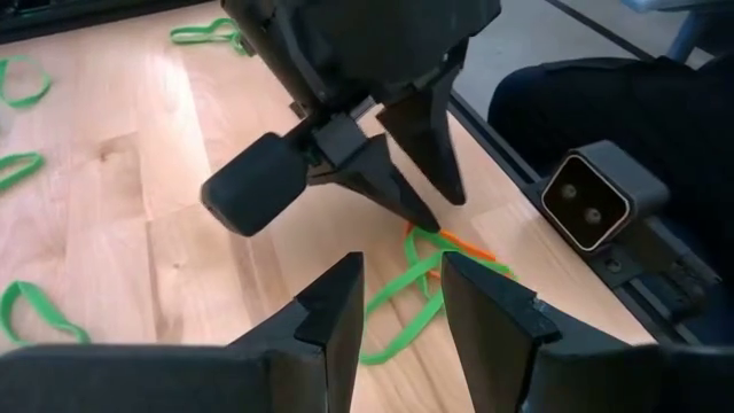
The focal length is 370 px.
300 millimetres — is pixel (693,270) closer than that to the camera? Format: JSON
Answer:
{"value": true}
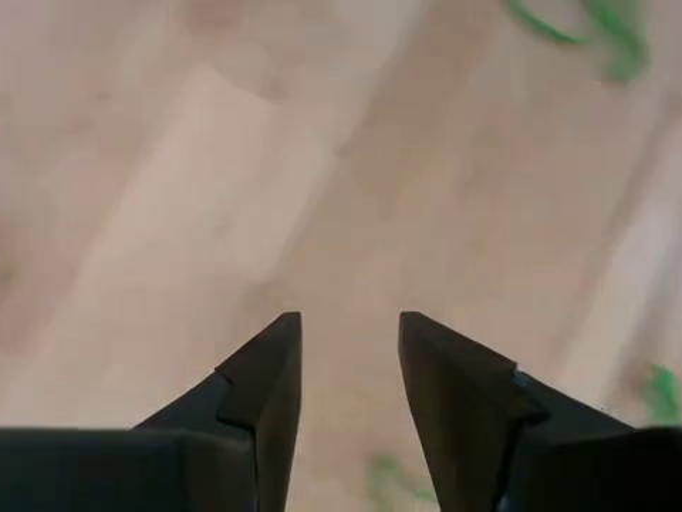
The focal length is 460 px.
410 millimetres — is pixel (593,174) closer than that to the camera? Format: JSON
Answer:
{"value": true}
